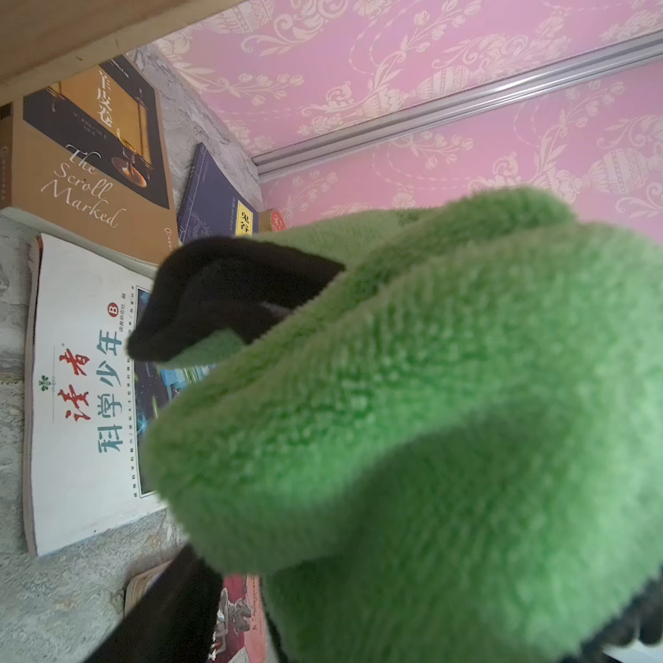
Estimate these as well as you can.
**Could the gripper sweep through the whole right half of the photo and hit the book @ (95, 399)?**
no

**In a left-right mirrored copy of this photo, which side shows the book, left or right?**
right

